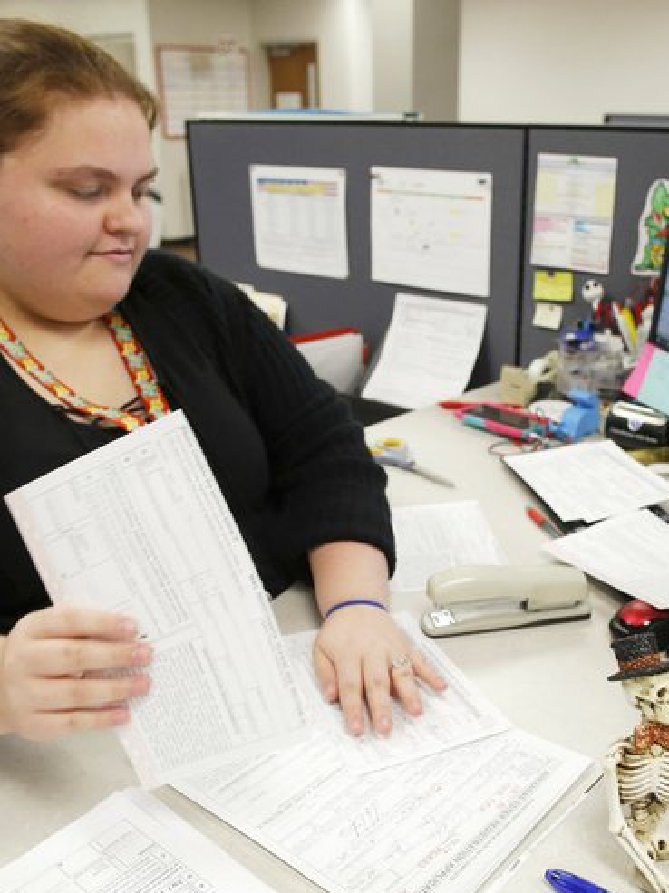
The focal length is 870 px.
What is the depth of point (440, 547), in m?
1.065
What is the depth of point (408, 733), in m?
0.729
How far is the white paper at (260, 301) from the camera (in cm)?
199.0
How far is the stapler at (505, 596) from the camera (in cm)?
87.6
